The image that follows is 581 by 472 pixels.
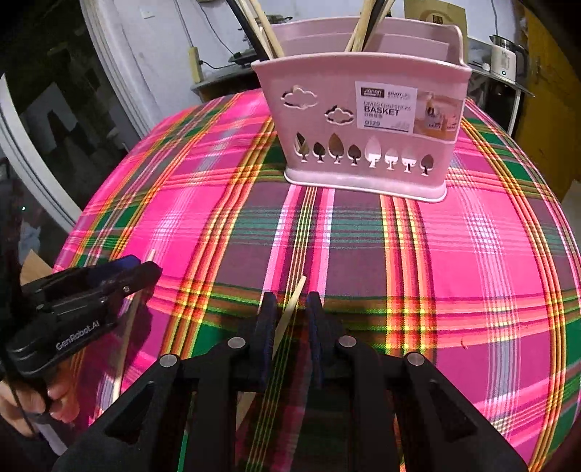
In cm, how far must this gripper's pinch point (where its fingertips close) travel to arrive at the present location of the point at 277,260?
3.3

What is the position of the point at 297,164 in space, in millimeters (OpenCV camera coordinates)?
(7, -66, 178)

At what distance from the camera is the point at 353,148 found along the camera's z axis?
0.483 ft

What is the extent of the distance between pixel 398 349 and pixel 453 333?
36mm

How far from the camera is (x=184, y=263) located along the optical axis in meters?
0.17

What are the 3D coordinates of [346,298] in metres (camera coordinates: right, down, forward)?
(0.033, 0.031, 0.123)

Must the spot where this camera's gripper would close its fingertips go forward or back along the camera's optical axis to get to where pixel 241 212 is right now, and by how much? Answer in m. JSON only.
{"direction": "forward", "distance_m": 0.053}

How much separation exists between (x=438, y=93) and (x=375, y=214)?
3.83 inches

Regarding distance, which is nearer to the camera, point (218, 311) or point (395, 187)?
point (218, 311)

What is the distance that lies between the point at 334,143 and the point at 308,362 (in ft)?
0.47

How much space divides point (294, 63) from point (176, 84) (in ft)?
3.90

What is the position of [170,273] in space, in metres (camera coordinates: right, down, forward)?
(-0.096, 0.025, 0.162)

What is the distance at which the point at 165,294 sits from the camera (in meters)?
0.15

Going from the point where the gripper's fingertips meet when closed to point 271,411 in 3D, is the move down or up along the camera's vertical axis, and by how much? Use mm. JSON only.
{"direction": "down", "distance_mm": 53}

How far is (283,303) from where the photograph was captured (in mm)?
130

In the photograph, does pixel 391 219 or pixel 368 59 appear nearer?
pixel 368 59

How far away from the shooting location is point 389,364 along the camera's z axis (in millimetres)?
65

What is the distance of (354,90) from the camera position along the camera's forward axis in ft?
0.35

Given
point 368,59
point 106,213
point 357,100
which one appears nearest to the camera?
point 368,59

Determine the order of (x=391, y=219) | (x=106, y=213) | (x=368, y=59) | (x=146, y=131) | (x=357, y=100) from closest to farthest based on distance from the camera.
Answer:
(x=368, y=59)
(x=357, y=100)
(x=391, y=219)
(x=106, y=213)
(x=146, y=131)

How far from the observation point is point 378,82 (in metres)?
0.10

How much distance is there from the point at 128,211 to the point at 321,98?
0.27m

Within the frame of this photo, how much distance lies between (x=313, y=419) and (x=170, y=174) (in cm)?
30.5

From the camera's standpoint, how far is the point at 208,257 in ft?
0.53

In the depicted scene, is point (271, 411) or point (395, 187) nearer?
point (271, 411)

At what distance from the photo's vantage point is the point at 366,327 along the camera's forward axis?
0.11 m

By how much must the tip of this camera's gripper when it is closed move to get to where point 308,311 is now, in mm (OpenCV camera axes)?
(8, -4, -26)
